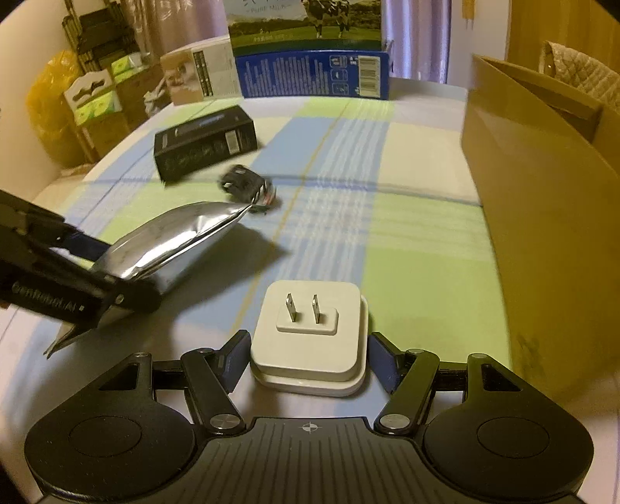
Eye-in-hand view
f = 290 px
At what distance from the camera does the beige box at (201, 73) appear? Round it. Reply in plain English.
The camera is separated from the beige box at (201, 73) by 47 cm.
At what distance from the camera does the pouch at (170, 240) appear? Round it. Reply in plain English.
The camera is separated from the pouch at (170, 240) by 17 cm.
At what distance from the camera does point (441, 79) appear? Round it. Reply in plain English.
The camera is separated from point (441, 79) by 109 cm.
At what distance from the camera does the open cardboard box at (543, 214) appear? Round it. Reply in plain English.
The camera is separated from the open cardboard box at (543, 214) by 12 cm.
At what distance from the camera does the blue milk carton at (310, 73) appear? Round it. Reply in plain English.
The camera is separated from the blue milk carton at (310, 73) by 43 cm.
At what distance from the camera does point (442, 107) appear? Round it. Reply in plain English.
The camera is separated from point (442, 107) by 41 cm.
